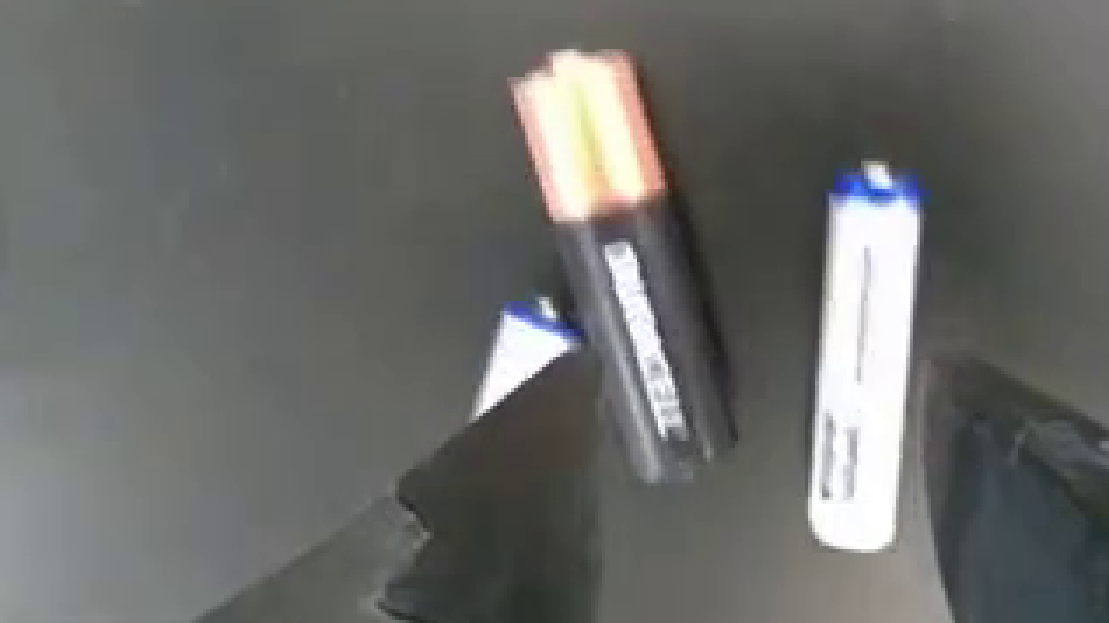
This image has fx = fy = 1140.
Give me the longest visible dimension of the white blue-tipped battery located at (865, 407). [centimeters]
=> About 4.6 centimeters.
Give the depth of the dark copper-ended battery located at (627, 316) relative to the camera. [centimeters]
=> About 13.2 centimeters.
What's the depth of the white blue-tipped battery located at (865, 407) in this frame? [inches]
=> About 5.1 inches.
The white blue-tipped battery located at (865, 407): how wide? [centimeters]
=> About 1.0 centimeters.
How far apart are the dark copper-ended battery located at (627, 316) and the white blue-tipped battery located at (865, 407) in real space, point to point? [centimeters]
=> About 2.9 centimeters.
